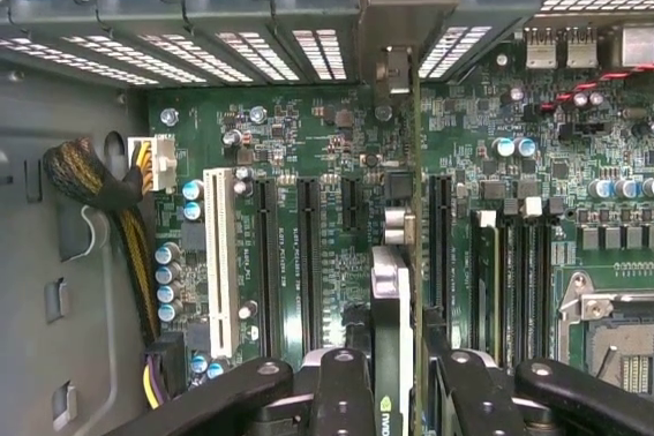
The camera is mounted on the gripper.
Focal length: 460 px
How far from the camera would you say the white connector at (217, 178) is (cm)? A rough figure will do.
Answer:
20 centimeters.
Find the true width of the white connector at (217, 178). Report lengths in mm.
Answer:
13 millimeters.
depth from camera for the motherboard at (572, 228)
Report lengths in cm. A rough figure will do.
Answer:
21 centimeters.
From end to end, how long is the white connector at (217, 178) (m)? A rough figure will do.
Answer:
0.09 meters.
